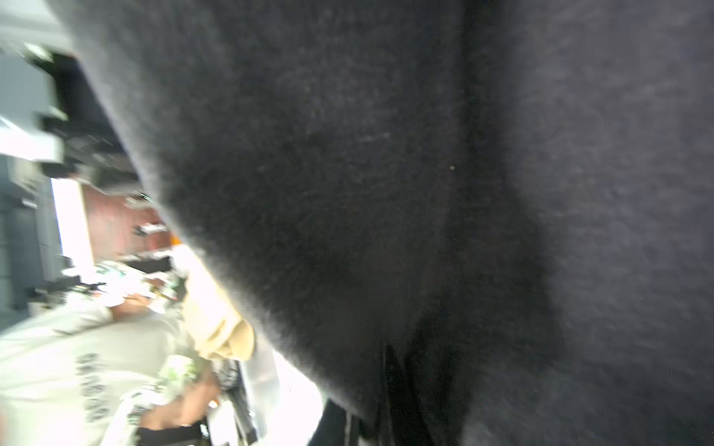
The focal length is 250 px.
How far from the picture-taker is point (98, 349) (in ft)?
2.454

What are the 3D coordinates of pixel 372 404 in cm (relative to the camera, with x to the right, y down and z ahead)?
(0.4, 4.9, 7.2)

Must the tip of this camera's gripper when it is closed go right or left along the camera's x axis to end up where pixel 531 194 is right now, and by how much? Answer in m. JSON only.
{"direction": "right", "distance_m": 0.039}

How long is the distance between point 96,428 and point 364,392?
103.6 cm

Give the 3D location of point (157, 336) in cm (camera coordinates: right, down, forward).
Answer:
(-66.3, 35.8, 81.9)

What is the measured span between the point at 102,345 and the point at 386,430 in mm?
1089

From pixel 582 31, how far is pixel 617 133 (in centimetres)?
1.9

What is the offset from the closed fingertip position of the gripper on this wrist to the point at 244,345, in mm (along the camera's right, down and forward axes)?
(-211, 165, 363)

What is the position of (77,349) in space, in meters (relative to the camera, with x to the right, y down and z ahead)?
(-0.824, 0.353, 0.731)

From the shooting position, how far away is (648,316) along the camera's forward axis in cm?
5.0

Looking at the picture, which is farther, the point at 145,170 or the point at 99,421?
the point at 99,421

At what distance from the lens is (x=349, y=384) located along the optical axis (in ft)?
0.233

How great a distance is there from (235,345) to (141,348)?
0.582 meters

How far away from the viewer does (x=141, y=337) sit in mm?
802

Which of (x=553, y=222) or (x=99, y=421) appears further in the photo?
(x=99, y=421)

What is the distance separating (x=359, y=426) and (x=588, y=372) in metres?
0.057

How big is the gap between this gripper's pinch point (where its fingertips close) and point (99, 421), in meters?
1.025

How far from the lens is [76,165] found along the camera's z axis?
0.189 metres

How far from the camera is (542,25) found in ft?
0.168

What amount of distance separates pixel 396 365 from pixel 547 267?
4.9 cm

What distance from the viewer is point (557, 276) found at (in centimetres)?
5.9

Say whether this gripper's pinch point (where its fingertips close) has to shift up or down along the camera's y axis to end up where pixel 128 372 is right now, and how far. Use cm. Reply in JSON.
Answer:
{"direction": "down", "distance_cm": 37.7}

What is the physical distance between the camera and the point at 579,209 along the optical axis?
0.173 ft

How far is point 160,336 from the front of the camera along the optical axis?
823 mm

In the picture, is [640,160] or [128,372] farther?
[128,372]
